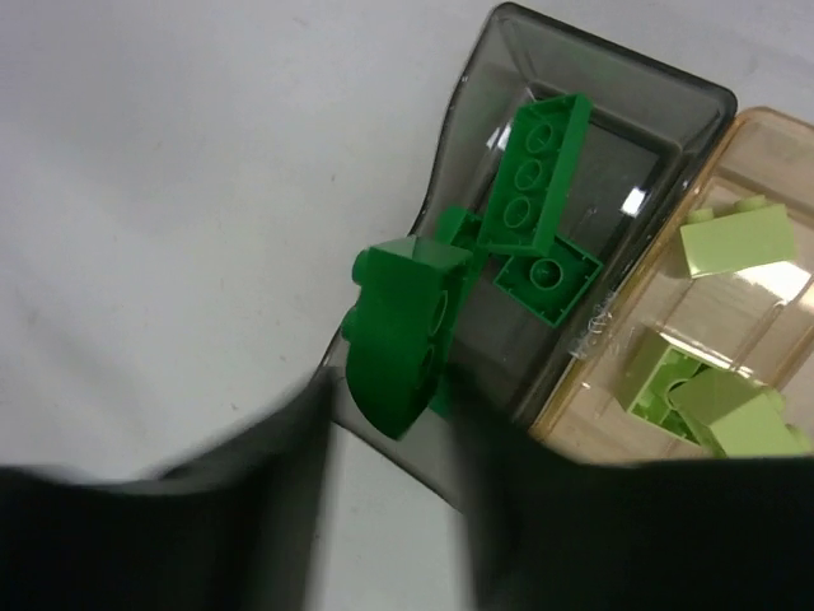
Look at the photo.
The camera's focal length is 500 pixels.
**Question:** Does the dark green lego at (541, 155) sit on the left-hand side of the gripper in this picture?
**Answer:** No.

**Question:** Going 6.5 cm along the direction the fingers point: short of the dark green lego at (541, 155) still?
**Answer:** Yes.

